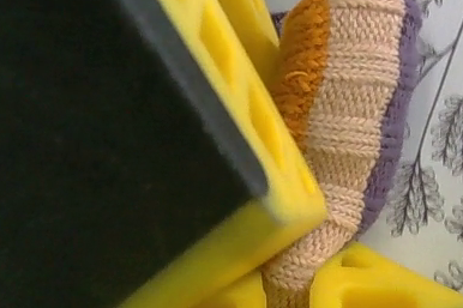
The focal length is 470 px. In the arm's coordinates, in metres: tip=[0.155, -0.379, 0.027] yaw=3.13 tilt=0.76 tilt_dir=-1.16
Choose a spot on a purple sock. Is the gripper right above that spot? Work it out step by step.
Purple sock: at (353, 107)
Where the gripper would land: (287, 266)
Gap right in the image ≈ 0.019 m
Gap up in the image ≈ 0.027 m
Image right, in the arm's axes = (cos(yaw), sin(yaw)) = (cos(3.13), sin(3.13)) = (-1.000, 0.012)
Image up, in the arm's axes = (-sin(yaw), cos(yaw)) = (-0.012, -1.000)
Move = gap right × image right + gap up × image up = 0.019 × (-1.000, 0.012) + 0.027 × (-0.012, -1.000) = (-0.019, -0.027) m
Target = tip + move = (0.155, -0.379) + (-0.019, -0.027) = (0.136, -0.406) m
Distance to move = √((-0.019)² + (-0.027)²) = 0.033 m
Lined up (within 0.02 m)? 0.033 ≥ 0.02, so no
